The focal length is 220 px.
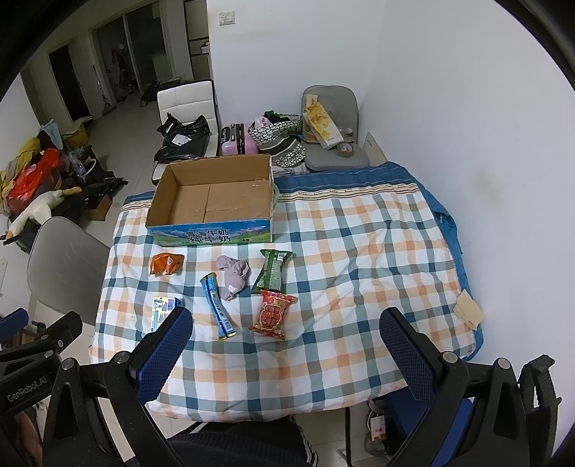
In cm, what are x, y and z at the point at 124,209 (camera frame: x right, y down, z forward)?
(-58.5, -9.4, 64.7)

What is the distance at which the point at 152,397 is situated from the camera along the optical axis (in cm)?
6.0

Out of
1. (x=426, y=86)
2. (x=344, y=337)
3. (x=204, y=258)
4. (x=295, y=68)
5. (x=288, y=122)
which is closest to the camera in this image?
(x=344, y=337)

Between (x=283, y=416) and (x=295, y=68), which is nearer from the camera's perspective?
(x=283, y=416)

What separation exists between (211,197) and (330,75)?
1.024 m

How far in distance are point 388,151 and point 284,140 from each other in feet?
1.954

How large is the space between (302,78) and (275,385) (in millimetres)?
1409

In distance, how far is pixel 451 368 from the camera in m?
0.057

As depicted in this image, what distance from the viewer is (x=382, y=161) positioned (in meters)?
1.211

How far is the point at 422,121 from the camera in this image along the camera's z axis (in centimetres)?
79.0

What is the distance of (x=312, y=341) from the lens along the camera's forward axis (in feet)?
1.599

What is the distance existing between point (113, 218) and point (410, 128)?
215.2cm

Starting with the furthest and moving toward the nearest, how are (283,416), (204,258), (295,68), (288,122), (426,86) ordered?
(288,122) > (295,68) > (426,86) > (204,258) > (283,416)

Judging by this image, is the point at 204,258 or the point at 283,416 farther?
the point at 204,258

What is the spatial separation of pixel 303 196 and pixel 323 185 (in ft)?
0.295

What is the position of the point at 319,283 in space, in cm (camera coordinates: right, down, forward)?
(8.3, 13.1, 56.9)

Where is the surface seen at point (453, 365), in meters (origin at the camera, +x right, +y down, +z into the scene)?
(0.066, 0.051, 0.058)

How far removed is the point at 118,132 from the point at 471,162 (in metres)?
3.495

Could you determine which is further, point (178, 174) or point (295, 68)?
point (295, 68)

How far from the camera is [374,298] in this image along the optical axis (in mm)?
548

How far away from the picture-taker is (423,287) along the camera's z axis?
57.0 cm

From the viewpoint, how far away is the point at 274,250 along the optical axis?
58.4 cm

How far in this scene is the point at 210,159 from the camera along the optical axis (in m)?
0.616
